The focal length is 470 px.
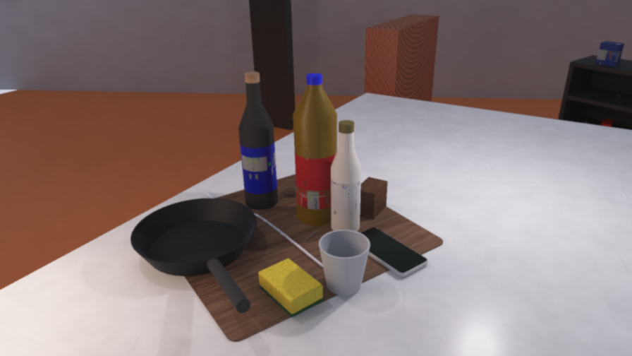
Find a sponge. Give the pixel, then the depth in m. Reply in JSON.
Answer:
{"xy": [290, 287], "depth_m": 0.761}

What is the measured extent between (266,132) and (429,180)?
1.483ft

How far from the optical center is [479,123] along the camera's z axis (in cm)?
157.1

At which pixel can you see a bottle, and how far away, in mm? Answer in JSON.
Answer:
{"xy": [314, 152], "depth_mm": 923}

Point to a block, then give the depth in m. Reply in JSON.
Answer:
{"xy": [372, 197], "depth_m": 0.992}

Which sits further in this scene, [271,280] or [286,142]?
[286,142]

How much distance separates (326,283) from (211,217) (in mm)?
336

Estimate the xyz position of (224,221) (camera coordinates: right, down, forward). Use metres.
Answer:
(-0.197, 0.093, 1.008)

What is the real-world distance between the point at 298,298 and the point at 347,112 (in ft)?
3.483

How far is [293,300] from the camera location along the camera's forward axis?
0.733m

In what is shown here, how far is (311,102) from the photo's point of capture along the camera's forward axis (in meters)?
0.897

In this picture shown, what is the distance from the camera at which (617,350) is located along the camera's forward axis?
2.219 ft

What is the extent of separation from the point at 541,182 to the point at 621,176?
215mm

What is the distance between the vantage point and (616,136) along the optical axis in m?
1.437

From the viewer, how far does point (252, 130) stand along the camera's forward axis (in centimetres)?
98.2

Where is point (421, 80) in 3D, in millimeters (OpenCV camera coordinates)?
(512, -471, 2273)

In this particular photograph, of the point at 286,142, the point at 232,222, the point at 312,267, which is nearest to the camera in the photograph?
the point at 312,267

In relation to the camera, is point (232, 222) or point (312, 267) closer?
point (312, 267)

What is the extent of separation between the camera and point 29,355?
0.689 meters

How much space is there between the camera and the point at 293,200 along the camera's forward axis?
1101 millimetres
